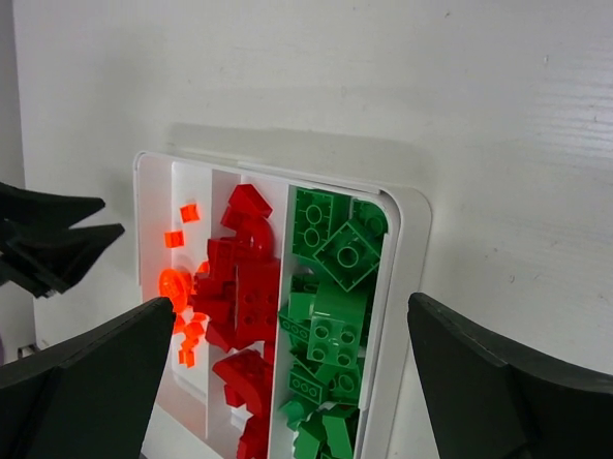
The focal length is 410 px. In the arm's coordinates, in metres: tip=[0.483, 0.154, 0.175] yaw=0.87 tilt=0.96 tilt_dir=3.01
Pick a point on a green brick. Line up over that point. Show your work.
Green brick: at (348, 255)
Where the gripper would land: (433, 258)
Offset right in the image: about -0.039 m
Offset up in the image: about 0.003 m
Image right, in the arm's axes = (cos(yaw), sin(yaw)) = (cos(0.87), sin(0.87)) = (0.645, 0.764)
Image up, in the arm's axes = (-sin(yaw), cos(yaw)) = (-0.764, 0.645)
Move = offset right * image right + offset up * image up = -0.039 * (0.645, 0.764) + 0.003 * (-0.764, 0.645) = (-0.027, -0.028) m
Target = tip + move = (0.483, 0.154) + (-0.027, -0.028) = (0.456, 0.126) m
Distance to move = sqrt((-0.027)^2 + (-0.028)^2) = 0.039 m
Lined up already (within 0.02 m)? 0.039 >= 0.02, so no
